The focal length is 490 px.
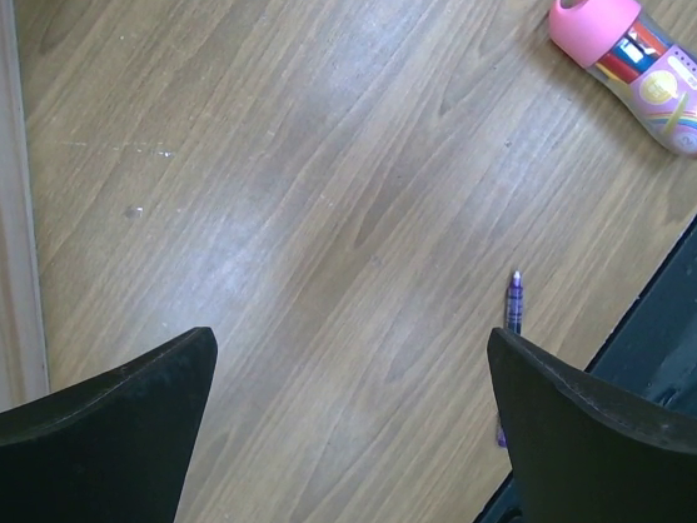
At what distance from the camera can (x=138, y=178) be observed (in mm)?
303

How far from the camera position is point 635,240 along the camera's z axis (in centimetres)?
32.4

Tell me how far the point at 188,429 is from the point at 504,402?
0.086m

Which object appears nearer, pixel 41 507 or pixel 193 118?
pixel 41 507

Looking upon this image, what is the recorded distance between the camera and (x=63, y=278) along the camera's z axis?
1.001 feet

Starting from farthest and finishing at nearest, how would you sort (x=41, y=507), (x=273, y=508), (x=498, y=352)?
(x=273, y=508) > (x=498, y=352) > (x=41, y=507)

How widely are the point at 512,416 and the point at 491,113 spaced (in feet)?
0.775

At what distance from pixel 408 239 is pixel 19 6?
0.264m

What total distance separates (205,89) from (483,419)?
10.93 inches

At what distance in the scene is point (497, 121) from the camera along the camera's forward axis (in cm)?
31.2

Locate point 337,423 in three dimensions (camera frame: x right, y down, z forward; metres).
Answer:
(-0.007, 0.107, 0.321)

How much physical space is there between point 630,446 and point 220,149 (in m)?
0.282

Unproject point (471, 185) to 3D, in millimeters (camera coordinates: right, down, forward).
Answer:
(79, -49, 315)

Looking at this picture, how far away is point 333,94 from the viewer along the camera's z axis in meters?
0.306

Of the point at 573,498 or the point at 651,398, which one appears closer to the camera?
the point at 573,498

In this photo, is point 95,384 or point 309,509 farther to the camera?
point 309,509

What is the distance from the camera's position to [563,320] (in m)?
0.325

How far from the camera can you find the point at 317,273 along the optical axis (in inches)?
12.33

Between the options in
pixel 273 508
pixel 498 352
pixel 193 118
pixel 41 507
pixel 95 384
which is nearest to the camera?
pixel 41 507

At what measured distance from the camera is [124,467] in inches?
3.82

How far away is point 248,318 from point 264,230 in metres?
0.056

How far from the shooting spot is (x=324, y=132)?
12.09 inches

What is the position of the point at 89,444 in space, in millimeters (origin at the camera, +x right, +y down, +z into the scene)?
(-45, 32, 85)
